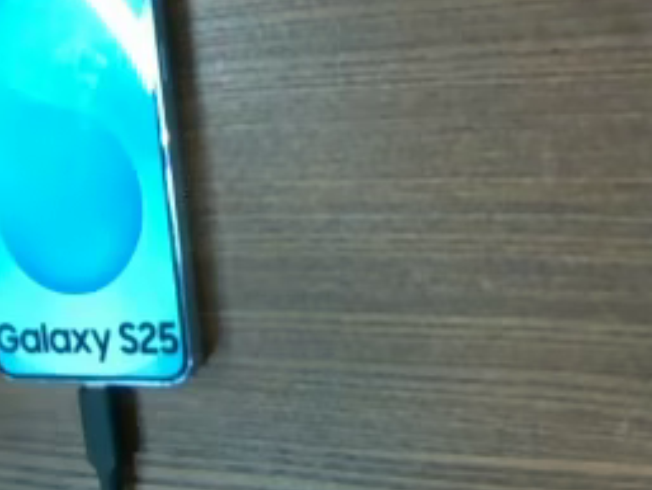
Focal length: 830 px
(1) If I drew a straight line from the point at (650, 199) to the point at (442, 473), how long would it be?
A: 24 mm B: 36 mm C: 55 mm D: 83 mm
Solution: D
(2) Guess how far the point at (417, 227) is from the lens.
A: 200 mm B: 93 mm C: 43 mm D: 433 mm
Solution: A
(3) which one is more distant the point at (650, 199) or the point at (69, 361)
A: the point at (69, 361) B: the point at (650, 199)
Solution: A
